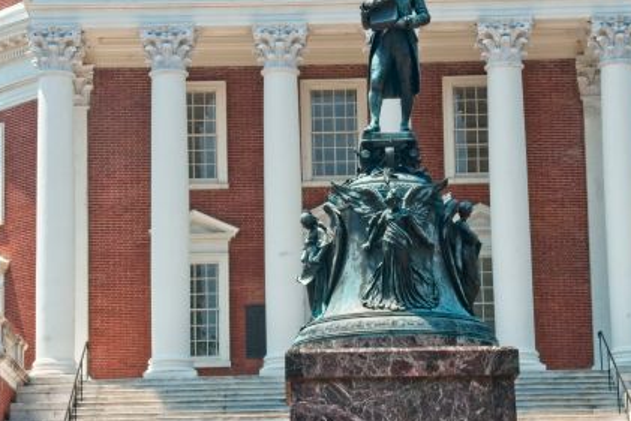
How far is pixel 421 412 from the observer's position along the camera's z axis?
19.4 metres

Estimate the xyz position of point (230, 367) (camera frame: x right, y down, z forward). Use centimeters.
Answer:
(-184, 339, 4705)

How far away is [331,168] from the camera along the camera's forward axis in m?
48.0

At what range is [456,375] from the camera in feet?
63.5

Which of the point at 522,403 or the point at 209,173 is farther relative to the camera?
the point at 209,173

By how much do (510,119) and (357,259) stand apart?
78.2 feet

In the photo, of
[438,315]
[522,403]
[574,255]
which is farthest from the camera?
[574,255]

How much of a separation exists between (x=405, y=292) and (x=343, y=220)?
108cm

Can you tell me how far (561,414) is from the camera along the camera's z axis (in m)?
39.5

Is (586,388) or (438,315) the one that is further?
(586,388)

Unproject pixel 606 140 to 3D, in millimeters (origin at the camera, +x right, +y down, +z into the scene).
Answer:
(5938, -1439, 44628)

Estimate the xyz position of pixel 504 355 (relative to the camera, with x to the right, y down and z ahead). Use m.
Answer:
(1.68, 1.29, 19.45)

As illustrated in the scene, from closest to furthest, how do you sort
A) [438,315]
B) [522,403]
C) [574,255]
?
[438,315] < [522,403] < [574,255]

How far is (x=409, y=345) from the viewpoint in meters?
19.6

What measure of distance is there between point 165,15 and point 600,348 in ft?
37.3

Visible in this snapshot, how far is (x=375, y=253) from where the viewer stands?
20.7 meters

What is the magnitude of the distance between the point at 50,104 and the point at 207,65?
196 inches

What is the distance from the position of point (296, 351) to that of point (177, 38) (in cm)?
2546

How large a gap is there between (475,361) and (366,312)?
4.27 feet

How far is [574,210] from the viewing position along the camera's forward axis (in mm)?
47635

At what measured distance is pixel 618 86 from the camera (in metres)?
44.6

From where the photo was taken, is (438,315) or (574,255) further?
(574,255)

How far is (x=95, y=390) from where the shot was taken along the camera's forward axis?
42.1 meters
